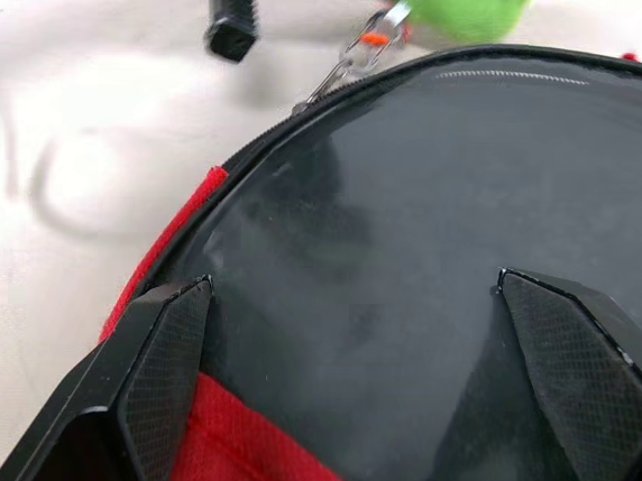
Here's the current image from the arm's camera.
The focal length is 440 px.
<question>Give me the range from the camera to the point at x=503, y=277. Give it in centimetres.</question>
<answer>10.5 centimetres</answer>
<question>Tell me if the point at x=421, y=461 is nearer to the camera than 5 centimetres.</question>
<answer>no</answer>
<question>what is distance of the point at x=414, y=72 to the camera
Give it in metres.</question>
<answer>0.149 metres</answer>
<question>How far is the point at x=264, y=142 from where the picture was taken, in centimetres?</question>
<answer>12.8 centimetres</answer>
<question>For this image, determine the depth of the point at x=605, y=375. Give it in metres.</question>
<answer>0.068 metres</answer>
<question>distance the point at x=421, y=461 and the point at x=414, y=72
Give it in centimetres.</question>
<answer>11.9 centimetres</answer>
